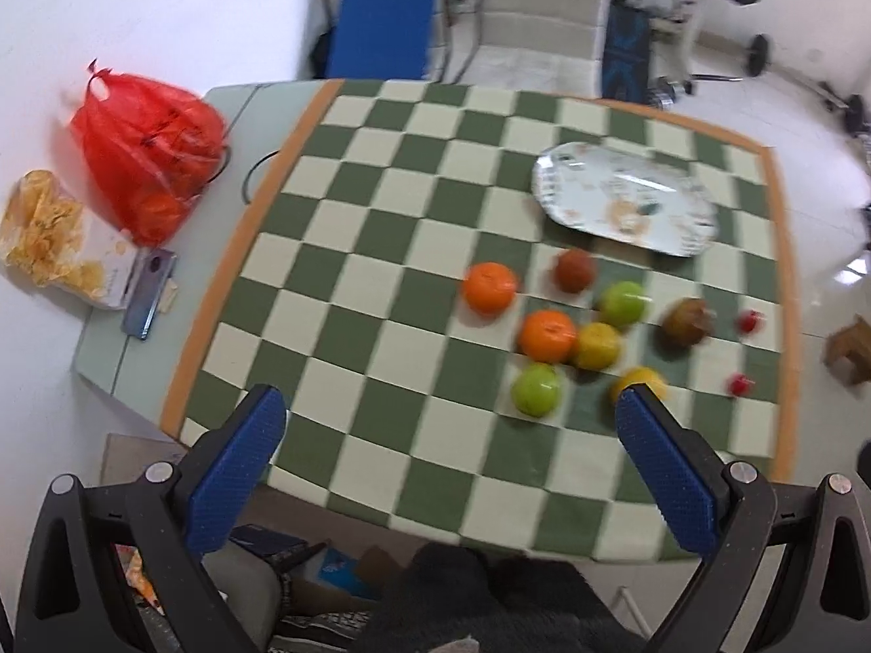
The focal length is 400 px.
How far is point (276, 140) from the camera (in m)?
0.664
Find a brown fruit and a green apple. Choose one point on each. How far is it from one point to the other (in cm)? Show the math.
Brown fruit: at (575, 265), depth ~ 46.1 cm
Green apple: at (535, 390), depth ~ 41.2 cm
Gap across the image ~ 14.6 cm
Depth gap = 46.1 - 41.2 = 4.9 cm
Straight-line distance = sqrt(gap across the image**2 + depth gap**2) = sqrt(14.6**2 + 4.9**2) = 15.4 cm
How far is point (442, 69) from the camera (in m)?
1.181
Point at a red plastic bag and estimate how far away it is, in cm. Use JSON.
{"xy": [149, 138], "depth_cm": 48.7}
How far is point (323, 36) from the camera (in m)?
1.149
